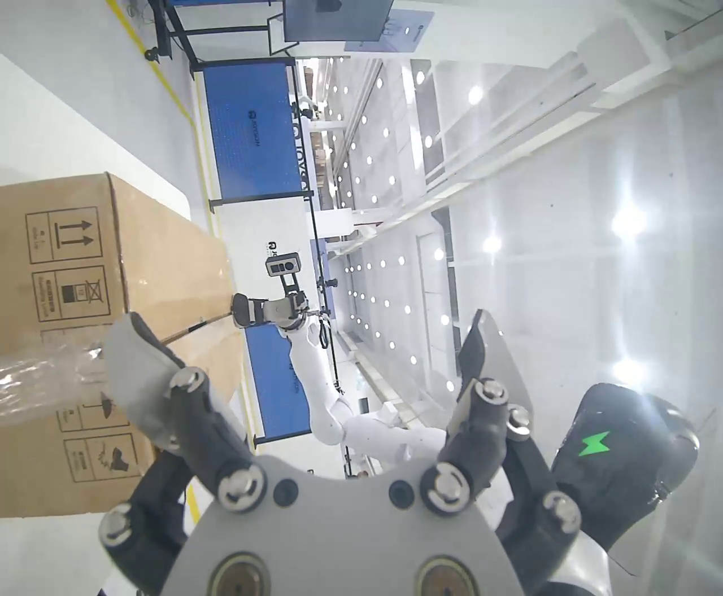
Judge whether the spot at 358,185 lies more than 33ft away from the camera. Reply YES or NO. NO.
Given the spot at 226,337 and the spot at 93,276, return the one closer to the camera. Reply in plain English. Going with the spot at 93,276.
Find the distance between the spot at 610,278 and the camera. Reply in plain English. Somewhere near 12.8ft.
